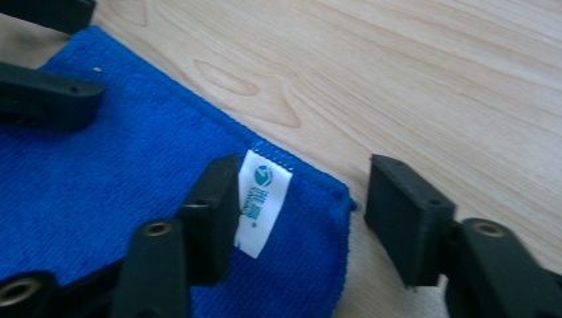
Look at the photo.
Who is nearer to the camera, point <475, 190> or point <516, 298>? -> Point <516, 298> is closer to the camera.
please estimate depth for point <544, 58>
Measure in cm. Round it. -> It's roughly 13 cm from the lens.
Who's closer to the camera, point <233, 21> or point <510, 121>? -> Point <510, 121>, it seems.
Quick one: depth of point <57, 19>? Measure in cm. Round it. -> Estimated at 14 cm.
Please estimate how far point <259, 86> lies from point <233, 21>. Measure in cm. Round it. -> Estimated: 4 cm.
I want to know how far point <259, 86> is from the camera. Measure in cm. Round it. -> Maybe 13 cm.
